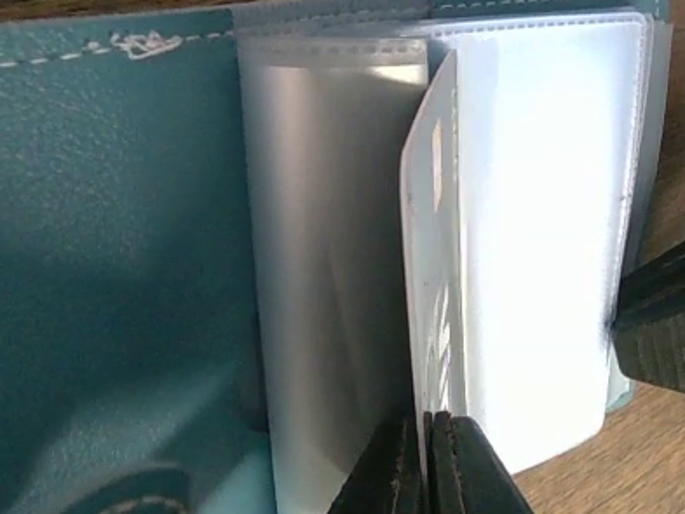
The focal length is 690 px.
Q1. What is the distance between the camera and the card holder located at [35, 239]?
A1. Along the camera's viewing axis, the card holder located at [35, 239] is 10 cm out.

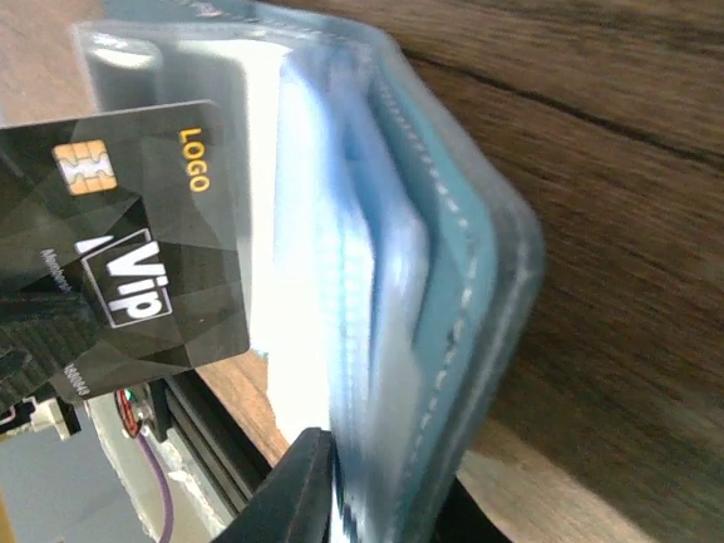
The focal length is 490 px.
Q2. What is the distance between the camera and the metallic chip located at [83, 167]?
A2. Along the camera's viewing axis, the metallic chip located at [83, 167] is 10 cm out.

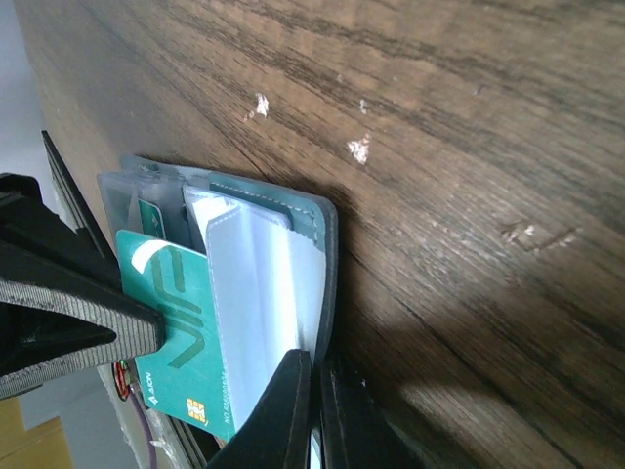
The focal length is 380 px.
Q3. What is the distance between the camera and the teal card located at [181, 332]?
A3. Along the camera's viewing axis, the teal card located at [181, 332] is 13 cm out.

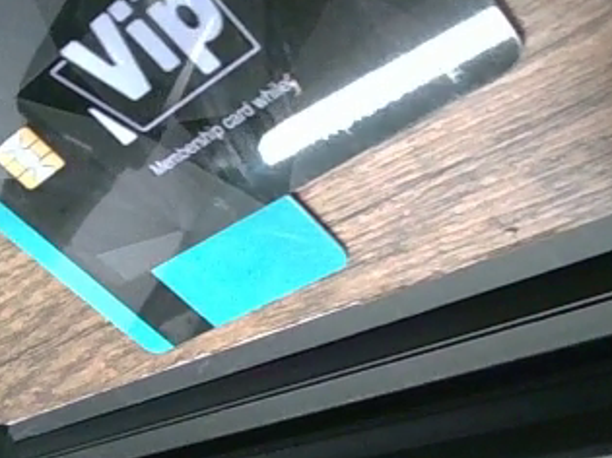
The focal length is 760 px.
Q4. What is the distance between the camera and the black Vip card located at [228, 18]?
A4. Along the camera's viewing axis, the black Vip card located at [228, 18] is 10 cm out.

